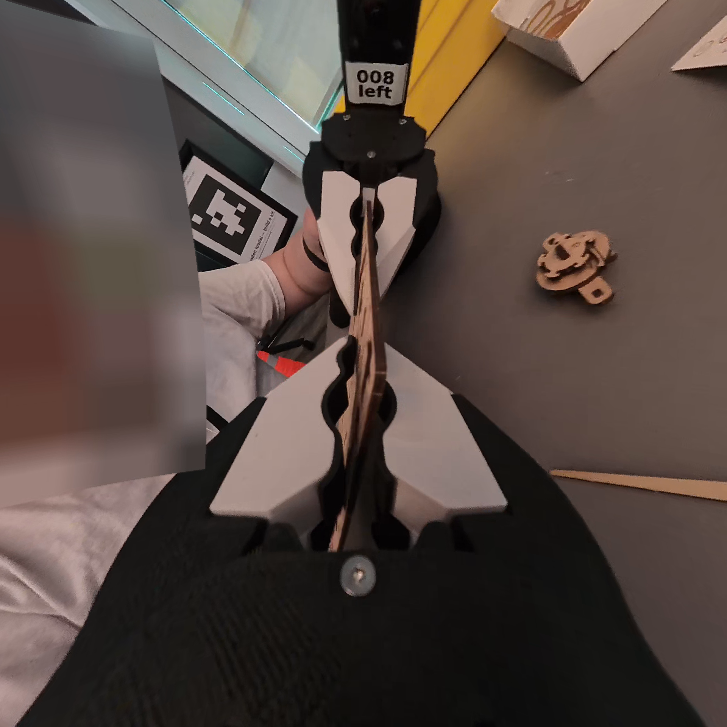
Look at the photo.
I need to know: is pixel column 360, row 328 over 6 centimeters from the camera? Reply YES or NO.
YES

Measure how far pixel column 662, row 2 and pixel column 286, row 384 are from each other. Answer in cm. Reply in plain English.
Best guess: 30.2 centimeters.

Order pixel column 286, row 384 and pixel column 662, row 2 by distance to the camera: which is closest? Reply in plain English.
That's pixel column 286, row 384.

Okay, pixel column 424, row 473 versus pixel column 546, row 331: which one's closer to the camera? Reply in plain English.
Pixel column 424, row 473 is nearer.

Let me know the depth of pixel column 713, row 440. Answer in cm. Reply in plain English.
9.5 centimeters, roughly.

